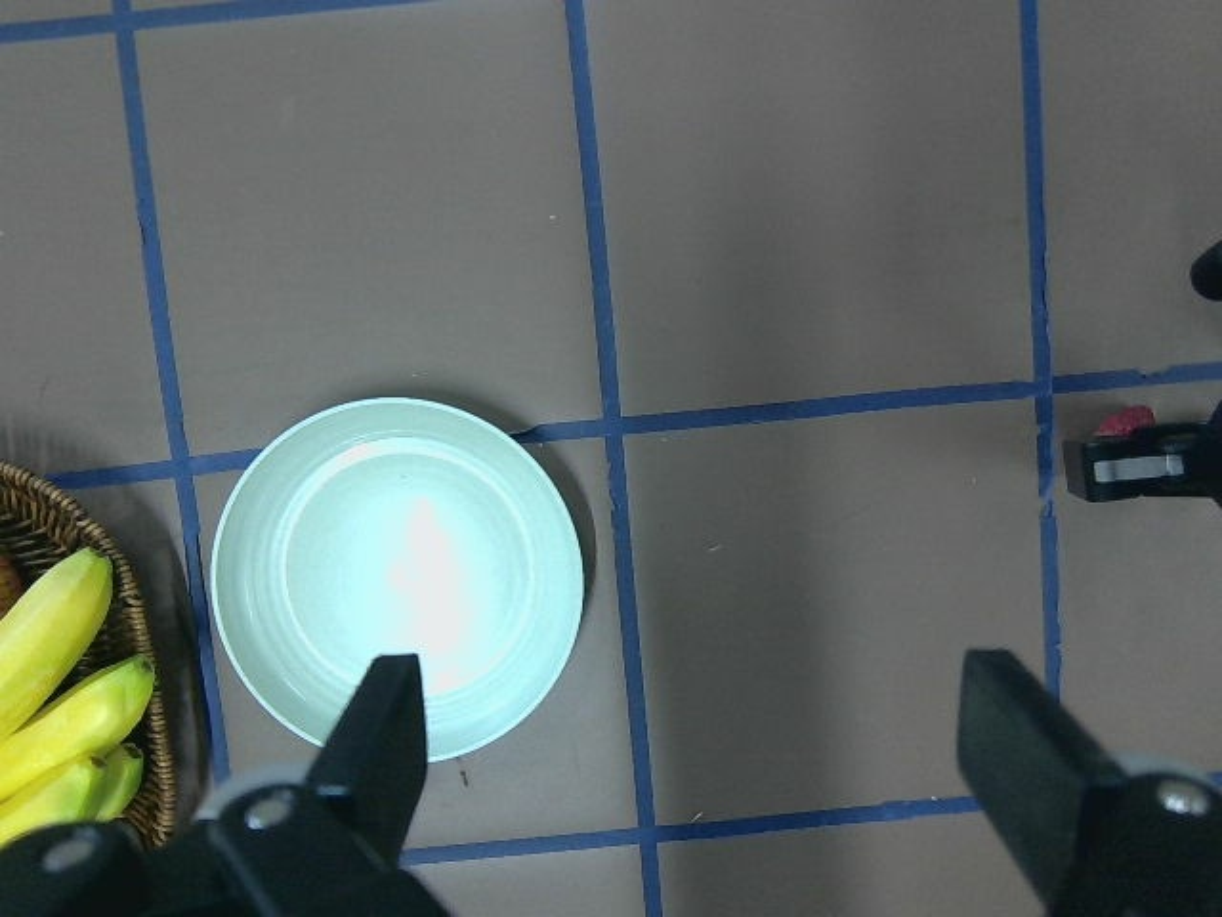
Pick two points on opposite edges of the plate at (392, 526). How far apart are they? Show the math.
Actual size ≈ 19.4 cm
Opposite edges: (215, 551), (580, 600)
Apparent size = √((580 - 215)² + (600 - 551)²) = 368 px
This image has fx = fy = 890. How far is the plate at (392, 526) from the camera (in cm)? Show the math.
Distance = focal length · actual size / apparent size = 890 · 19.4 / 368 = 46.9 cm
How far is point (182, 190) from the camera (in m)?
0.47
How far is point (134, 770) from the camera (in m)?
0.46
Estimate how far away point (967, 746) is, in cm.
14.3
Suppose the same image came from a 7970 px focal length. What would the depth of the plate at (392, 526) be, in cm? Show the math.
Distance = focal length · actual size / apparent size = 7970 · 19.4 / 368 = 420.2 cm
